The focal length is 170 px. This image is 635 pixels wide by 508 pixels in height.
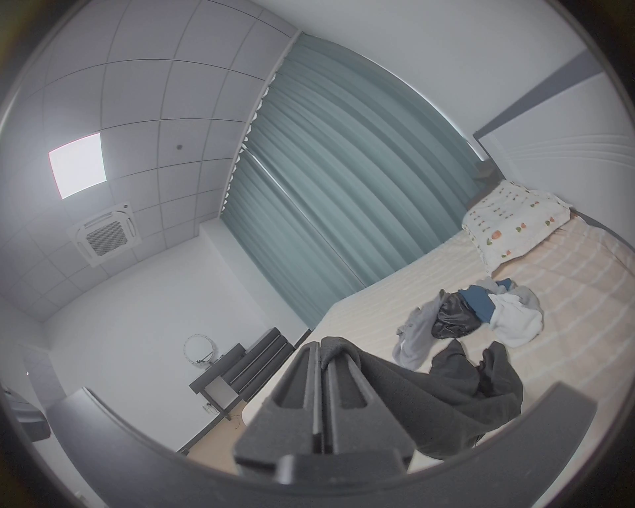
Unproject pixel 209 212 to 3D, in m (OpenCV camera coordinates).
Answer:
(-2.032, -0.783, 2.849)

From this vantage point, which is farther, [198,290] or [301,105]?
[198,290]

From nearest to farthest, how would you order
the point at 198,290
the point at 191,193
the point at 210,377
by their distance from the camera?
1. the point at 210,377
2. the point at 191,193
3. the point at 198,290

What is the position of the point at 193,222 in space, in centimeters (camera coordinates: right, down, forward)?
(-227.5, -59.0, 267.6)

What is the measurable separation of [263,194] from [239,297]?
6.288 feet

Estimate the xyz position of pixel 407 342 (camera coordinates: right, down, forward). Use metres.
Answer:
(0.320, 0.314, 0.523)

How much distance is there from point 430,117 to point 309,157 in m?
1.23

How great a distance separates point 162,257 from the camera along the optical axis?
8.128 feet

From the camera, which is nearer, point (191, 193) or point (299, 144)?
point (299, 144)

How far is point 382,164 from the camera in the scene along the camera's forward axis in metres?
1.37

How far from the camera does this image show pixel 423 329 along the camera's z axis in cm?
50.3

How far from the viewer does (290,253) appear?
97.60 inches

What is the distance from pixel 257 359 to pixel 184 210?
8.692ft

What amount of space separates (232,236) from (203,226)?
1.961 feet

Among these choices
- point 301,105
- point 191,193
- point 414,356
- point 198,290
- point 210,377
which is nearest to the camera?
point 414,356

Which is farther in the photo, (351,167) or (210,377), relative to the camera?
(210,377)

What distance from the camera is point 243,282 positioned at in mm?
2834

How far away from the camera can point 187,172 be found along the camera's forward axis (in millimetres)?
1790

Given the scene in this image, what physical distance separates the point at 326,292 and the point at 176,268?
107.52 inches

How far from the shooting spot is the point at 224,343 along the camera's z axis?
243.2cm

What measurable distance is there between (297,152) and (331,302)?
2.01 meters

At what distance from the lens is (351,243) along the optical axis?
6.174ft

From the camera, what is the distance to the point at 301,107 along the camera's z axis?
1.47 metres
